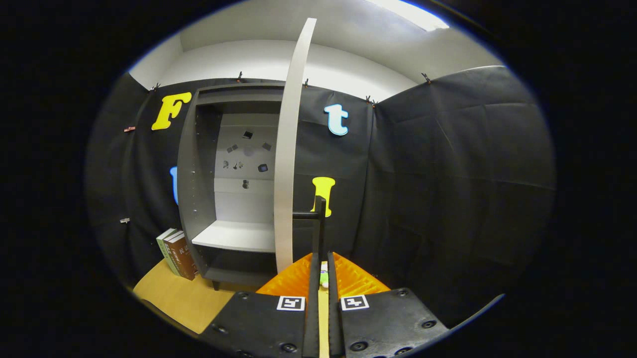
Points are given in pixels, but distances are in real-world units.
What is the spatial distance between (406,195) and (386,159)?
31.4cm

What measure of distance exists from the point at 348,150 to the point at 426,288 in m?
1.126

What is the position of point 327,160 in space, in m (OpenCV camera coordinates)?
(0.030, -0.182, 1.017)

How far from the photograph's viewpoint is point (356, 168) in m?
1.085

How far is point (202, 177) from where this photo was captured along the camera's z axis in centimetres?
52.8

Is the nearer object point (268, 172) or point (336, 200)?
point (268, 172)

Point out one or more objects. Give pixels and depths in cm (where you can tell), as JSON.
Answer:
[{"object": "grey cabinet", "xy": [199, 164], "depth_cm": 49.5}, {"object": "dark handle", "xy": [320, 211]}, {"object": "pale shelf", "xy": [234, 236], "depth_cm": 51.0}, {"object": "tan table", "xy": [179, 298]}]

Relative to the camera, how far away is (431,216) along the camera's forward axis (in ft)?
2.257

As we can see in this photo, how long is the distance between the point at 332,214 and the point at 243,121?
2.698 ft

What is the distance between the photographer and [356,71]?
1088 mm

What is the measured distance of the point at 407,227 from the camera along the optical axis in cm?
83.9

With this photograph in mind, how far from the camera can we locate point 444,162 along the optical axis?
2.064ft

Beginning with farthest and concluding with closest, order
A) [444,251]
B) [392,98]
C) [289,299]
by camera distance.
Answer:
[392,98] > [444,251] > [289,299]

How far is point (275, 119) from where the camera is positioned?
0.717 meters

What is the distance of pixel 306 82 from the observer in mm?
972

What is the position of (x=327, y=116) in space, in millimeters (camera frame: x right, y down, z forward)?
(32, -533, 1003)

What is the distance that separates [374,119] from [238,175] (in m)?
1.049

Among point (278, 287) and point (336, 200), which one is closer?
point (278, 287)
